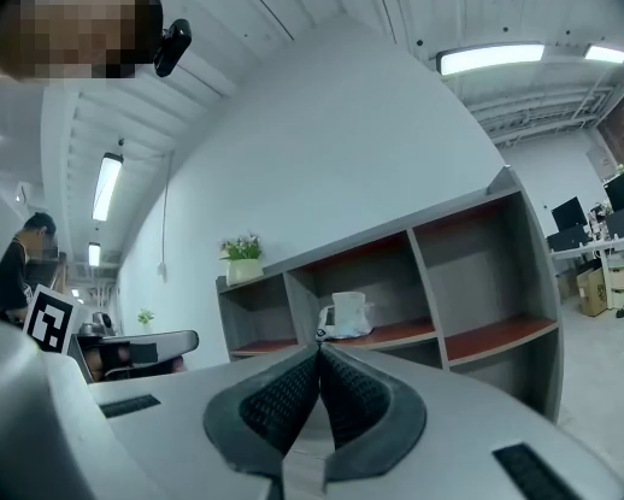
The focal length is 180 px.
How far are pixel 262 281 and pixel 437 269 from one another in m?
0.480

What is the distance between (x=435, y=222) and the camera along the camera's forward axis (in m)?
0.322

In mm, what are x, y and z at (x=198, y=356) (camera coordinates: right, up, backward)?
(-673, -611, -881)

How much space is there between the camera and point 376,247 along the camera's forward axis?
0.429m

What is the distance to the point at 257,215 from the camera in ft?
2.382

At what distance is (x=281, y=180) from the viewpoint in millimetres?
684

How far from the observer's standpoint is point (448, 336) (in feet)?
1.167

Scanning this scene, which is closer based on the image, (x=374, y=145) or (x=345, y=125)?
(x=374, y=145)

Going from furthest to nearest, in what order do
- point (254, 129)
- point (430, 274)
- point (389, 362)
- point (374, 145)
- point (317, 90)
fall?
point (254, 129) → point (317, 90) → point (374, 145) → point (430, 274) → point (389, 362)

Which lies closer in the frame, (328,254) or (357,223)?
(328,254)

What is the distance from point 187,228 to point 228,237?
1.621 ft

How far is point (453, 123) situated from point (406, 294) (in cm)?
53.3

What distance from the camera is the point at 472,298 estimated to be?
0.342m

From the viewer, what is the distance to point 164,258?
123.6 cm

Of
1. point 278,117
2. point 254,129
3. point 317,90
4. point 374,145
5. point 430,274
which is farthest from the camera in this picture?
point 254,129

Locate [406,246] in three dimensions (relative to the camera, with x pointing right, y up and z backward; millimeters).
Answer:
(248, 11, -443)

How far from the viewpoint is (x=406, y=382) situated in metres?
0.057

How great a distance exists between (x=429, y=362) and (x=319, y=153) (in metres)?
0.732

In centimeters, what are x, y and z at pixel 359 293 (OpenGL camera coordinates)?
(11.4, -10.4, -41.9)

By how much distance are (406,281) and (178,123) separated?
7.258ft

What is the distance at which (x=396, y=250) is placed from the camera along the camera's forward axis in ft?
1.494

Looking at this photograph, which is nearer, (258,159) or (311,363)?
(311,363)

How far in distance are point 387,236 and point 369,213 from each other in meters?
0.163
